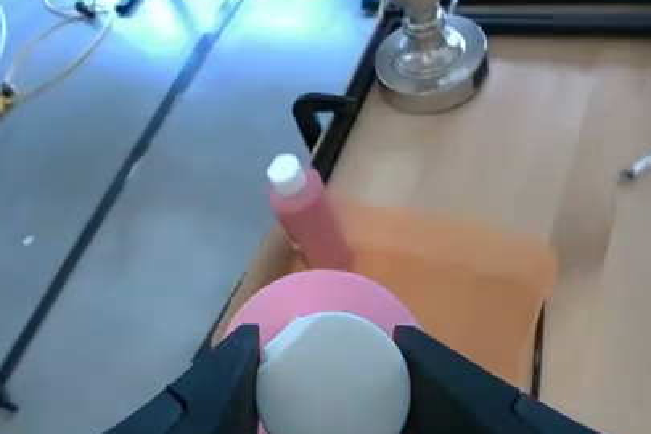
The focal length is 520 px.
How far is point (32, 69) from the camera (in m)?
2.716
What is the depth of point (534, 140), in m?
0.542
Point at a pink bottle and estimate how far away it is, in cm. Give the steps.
Position in the image: (304, 211)
Edges: (282, 225), (329, 205)
Size in pixels = √((329 − 282)² + (225 − 205)²) = 51 px
Real size ≈ 4.4 cm
Distance = focal length × real size ÷ size in pixels = 520 × 4.4 ÷ 51 = 44.9 cm
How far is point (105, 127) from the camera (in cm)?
227.1
